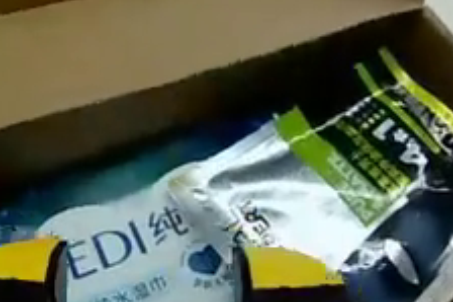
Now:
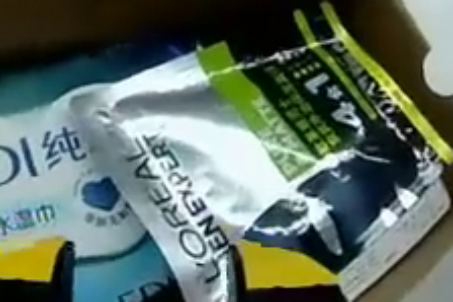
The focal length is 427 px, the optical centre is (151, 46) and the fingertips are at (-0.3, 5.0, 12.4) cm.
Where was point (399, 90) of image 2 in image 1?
out of view
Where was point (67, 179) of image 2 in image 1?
[174, 252]
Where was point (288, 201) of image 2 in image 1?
[367, 244]
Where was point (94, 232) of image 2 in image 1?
[202, 293]
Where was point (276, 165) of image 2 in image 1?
[354, 213]
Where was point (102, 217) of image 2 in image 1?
[208, 281]
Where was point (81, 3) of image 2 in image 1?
[167, 96]
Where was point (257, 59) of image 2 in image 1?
[329, 119]
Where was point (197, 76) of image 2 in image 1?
[277, 144]
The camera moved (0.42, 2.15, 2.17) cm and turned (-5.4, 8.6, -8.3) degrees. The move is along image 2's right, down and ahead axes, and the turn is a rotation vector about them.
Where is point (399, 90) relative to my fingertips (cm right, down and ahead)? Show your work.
Same point in image 1: out of view, so can't triangulate
Depth ~ 20.2 cm
Right of the camera ~ 13.4 cm
Down from the camera ~ 2.4 cm
From the fingertips = (right, down, depth) - fingertips = (13.4, 2.4, 20.2) - (-0.3, 5.0, 12.4) = (13.7, -2.6, 7.8) cm
Between the fingers? no
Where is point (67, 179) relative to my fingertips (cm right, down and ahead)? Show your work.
Same point in image 1: (174, 252)
Lens distortion: too large to triangulate
Depth ~ 15.9 cm
Right of the camera ~ -3.3 cm
Down from the camera ~ 5.2 cm
From the fingertips = (right, down, depth) - fingertips = (-3.3, 5.2, 15.9) - (-0.3, 5.0, 12.4) = (-3.0, 0.2, 3.5) cm
Between the fingers? no
